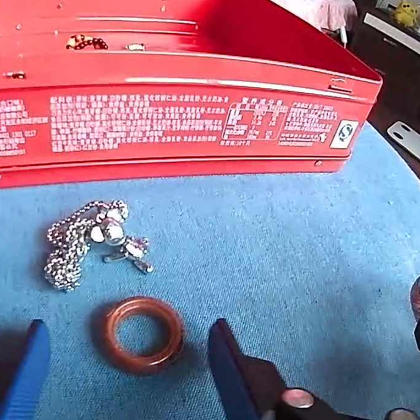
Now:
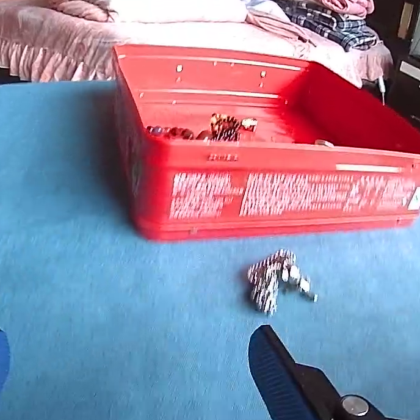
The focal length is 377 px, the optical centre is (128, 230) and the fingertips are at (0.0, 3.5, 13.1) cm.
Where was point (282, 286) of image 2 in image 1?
[100, 251]
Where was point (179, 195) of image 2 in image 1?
out of view
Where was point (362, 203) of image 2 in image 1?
[252, 136]
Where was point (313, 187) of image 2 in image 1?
[161, 110]
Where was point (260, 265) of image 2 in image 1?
[68, 220]
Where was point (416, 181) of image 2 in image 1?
[338, 110]
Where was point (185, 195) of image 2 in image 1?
out of view
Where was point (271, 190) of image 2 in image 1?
[91, 116]
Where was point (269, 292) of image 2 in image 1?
[70, 259]
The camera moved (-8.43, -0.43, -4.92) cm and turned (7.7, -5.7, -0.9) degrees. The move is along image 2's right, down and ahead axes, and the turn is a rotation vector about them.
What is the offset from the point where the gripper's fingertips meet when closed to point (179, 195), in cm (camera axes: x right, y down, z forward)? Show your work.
Match in image 1: out of view, so can't triangulate
Depth by eye ≈ 20.8 cm
Right of the camera = (x − centre x) × depth / focal length = (179 − 128) × 20.8 / 377 = 2.8 cm
Down from the camera = (y − centre y) × depth / focal length = (195 − 230) × 20.8 / 377 = -1.9 cm
Offset = (right, down, depth) − fingertips = (2.8, -1.9, 20.8) − (0.0, 3.5, 13.1) = (2.8, -5.4, 7.7) cm
Between the fingers? no
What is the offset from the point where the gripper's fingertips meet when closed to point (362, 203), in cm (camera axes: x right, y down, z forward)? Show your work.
Match in image 1: (252, 136)
Lens distortion: too large to triangulate
Depth by eye ≈ 22.9 cm
Right of the camera ≈ 16.6 cm
Down from the camera ≈ -1.9 cm
Offset = (right, down, depth) − fingertips = (16.6, -1.9, 22.9) − (0.0, 3.5, 13.1) = (16.6, -5.4, 9.8) cm
Between the fingers? no
